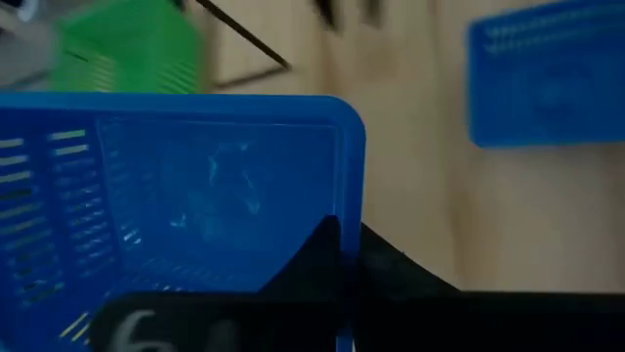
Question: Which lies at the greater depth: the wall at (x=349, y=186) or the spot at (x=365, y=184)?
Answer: That's the spot at (x=365, y=184).

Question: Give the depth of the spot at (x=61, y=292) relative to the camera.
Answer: Maybe 17.3 centimetres.

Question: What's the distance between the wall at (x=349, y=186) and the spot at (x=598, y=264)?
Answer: The distance is about 31.3 centimetres.

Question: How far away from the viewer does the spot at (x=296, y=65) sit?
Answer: Somewhere near 41.8 centimetres.

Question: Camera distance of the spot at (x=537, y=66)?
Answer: Roughly 29.9 centimetres.

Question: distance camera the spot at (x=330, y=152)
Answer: 16.2 centimetres or so.

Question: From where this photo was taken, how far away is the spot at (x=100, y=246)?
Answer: 19.2 centimetres, roughly.

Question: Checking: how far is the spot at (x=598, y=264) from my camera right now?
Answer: The spot at (x=598, y=264) sits about 27.1 centimetres away.

